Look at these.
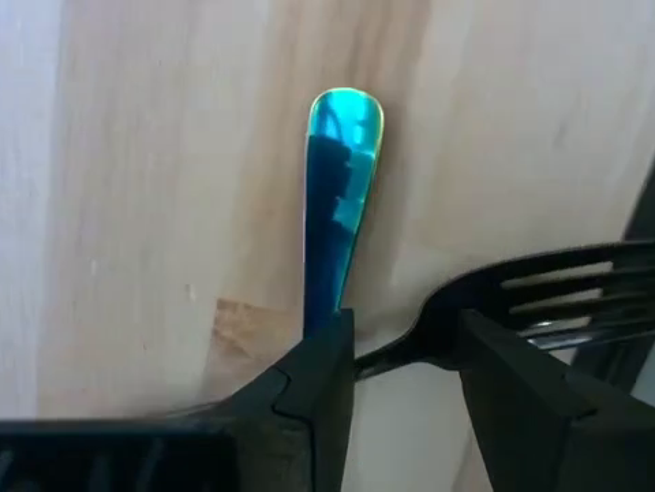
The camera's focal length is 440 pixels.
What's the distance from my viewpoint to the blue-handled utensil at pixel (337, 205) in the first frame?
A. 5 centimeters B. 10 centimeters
B
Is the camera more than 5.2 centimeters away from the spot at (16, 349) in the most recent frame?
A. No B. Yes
B
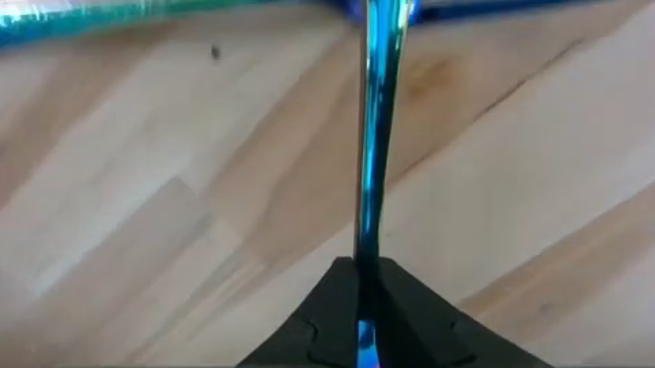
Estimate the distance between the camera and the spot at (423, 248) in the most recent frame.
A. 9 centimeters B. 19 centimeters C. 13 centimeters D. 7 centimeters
C
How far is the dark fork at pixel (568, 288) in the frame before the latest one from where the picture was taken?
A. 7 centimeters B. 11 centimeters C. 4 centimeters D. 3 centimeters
B
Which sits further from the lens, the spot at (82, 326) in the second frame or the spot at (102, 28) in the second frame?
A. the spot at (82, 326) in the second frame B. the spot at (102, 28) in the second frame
A
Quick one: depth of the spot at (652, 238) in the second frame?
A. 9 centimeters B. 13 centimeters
B
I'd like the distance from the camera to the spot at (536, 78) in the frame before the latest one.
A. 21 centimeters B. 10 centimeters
B
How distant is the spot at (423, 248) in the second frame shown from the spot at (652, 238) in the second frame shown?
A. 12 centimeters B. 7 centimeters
B
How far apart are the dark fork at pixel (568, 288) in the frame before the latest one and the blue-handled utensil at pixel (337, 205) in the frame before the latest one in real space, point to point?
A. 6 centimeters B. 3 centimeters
A
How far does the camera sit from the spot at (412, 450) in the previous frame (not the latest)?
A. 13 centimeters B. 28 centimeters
A
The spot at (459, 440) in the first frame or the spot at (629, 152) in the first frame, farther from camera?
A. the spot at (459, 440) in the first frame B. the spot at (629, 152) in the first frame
A
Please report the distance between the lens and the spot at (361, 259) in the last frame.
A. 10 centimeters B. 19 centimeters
A
